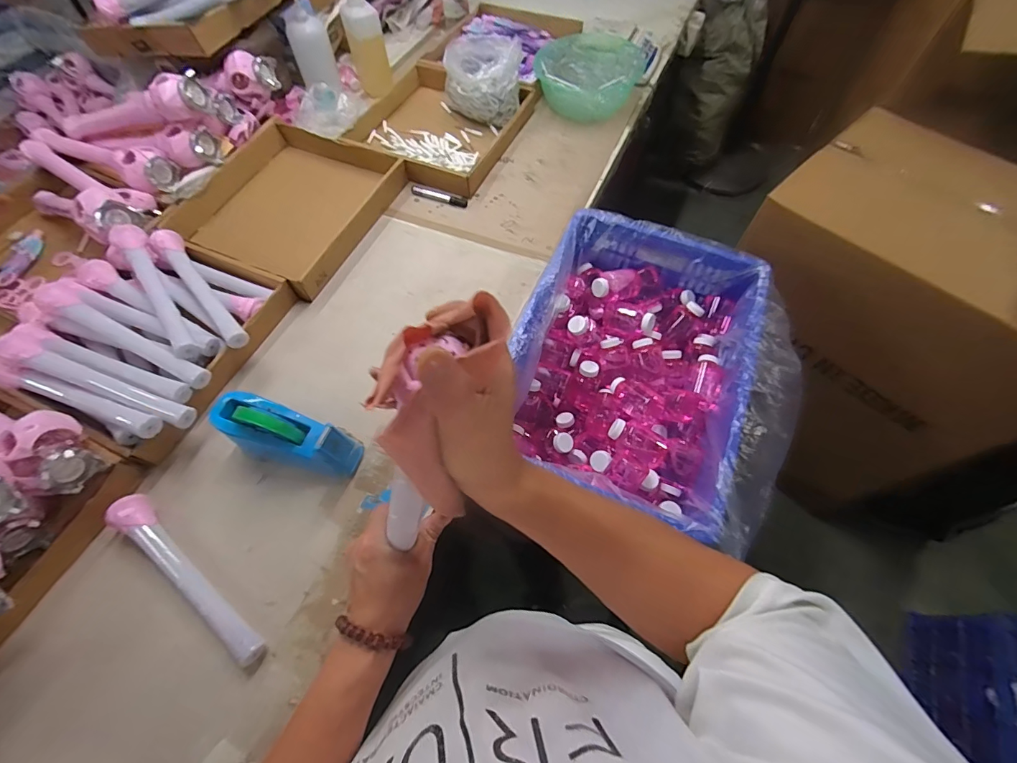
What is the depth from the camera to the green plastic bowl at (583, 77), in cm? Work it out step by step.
Opposite edges: (533, 64), (646, 64)
Actual span across the view ≈ 29.2 cm
Span in pixels = 646 - 533 = 113 px
Focal length ≈ 430 px
Distance = focal length · actual span / span in pixels = 430 · 29.2 / 113 = 111.1 cm
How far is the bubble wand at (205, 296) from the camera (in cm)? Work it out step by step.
Opposite edges: (157, 230), (245, 345)
Actual span across the view ≈ 25.7 cm
Span in pixels = √((245 - 157)² + (345 - 230)²) = 145 px
Distance = focal length · actual span / span in pixels = 430 · 25.7 / 145 = 76.2 cm
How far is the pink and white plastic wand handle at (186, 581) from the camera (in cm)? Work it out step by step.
Opposite edges: (117, 500), (263, 656)
Actual span across the view ≈ 29.2 cm
Span in pixels = √((263 - 117)² + (656 - 500)²) = 214 px
Distance = focal length · actual span / span in pixels = 430 · 29.2 / 214 = 58.7 cm
